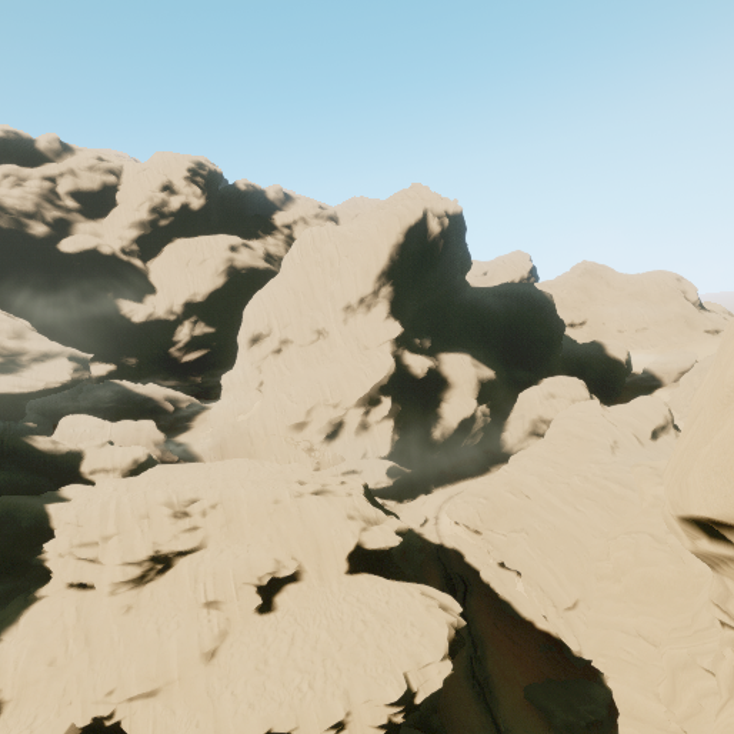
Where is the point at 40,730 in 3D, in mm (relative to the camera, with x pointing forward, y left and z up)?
(18768, 14109, -15759)

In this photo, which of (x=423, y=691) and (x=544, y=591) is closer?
(x=423, y=691)

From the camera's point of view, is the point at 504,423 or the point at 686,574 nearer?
the point at 686,574

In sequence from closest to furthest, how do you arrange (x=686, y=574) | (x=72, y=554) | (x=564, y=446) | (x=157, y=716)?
(x=686, y=574), (x=157, y=716), (x=72, y=554), (x=564, y=446)

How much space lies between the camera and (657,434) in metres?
50.6

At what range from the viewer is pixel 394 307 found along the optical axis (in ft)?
247

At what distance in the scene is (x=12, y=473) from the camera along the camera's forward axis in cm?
4120

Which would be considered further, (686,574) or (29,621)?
(29,621)

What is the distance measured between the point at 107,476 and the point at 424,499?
3984cm

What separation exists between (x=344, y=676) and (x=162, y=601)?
459 inches

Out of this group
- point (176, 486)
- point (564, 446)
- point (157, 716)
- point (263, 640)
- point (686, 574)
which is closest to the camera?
point (686, 574)

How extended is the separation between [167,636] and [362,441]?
4553 centimetres

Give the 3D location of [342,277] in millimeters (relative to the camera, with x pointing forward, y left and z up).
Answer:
(76305, 4094, 14372)

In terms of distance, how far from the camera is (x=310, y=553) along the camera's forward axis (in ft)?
90.4

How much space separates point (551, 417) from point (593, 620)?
51.8 m

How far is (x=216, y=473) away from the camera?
42.8 metres

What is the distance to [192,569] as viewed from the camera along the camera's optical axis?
26.0m

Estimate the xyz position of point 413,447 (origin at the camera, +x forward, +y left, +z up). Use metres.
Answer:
(68.20, -7.01, -12.39)

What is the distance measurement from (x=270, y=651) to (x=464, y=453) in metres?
55.0

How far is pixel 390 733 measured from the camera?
18801 mm

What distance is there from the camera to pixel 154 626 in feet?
75.6

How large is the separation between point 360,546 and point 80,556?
654 inches

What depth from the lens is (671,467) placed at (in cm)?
808
